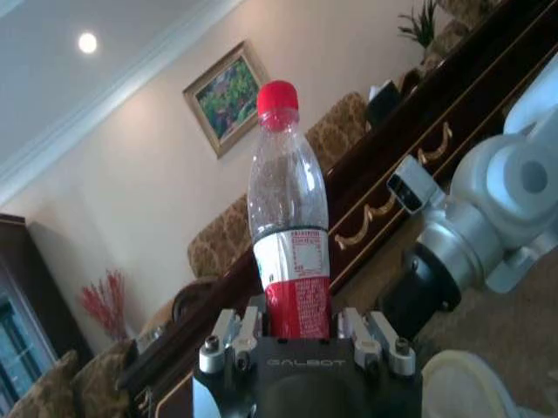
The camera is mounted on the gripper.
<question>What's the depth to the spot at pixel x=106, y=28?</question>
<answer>2.41 meters</answer>
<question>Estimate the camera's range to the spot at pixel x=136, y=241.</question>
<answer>2.69 meters</answer>
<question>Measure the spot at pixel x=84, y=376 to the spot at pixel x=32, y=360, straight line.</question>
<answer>1.44 meters</answer>
